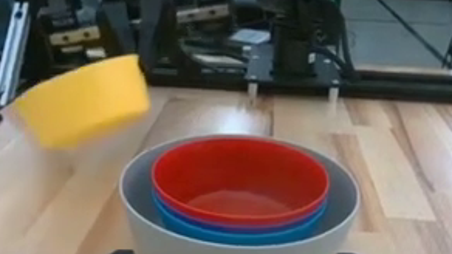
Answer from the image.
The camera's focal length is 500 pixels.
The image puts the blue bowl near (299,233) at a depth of 29.6 centimetres.
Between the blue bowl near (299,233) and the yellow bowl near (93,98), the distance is 19.0 centimetres.
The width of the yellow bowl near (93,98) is 5.1 centimetres.
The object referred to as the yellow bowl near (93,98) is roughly 10.0 centimetres long.
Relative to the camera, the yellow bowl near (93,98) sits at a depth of 38.4 centimetres.
